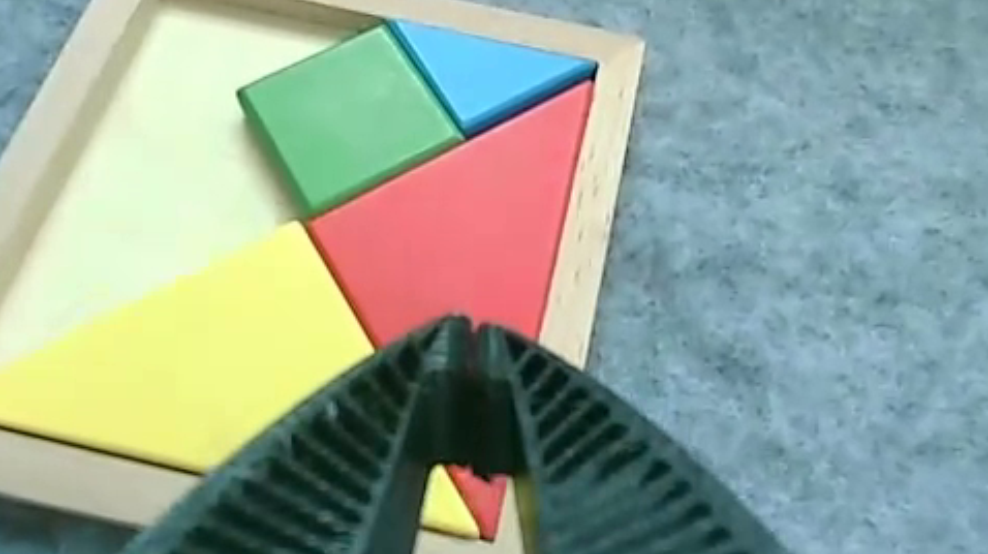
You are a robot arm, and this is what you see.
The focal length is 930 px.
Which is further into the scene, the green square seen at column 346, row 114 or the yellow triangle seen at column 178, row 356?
the green square
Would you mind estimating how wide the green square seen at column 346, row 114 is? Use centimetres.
3.5 cm
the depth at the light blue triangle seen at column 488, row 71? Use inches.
7.9 in
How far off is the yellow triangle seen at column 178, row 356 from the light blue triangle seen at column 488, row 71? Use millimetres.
83 mm
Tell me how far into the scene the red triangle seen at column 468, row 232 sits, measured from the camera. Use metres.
0.181 m
